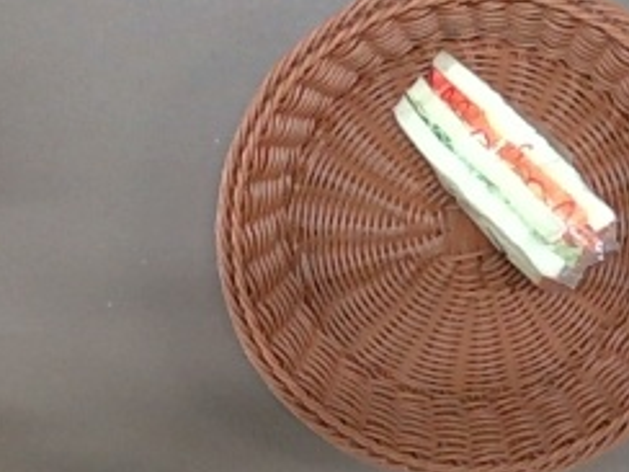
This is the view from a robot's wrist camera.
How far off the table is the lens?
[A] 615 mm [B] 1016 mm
A
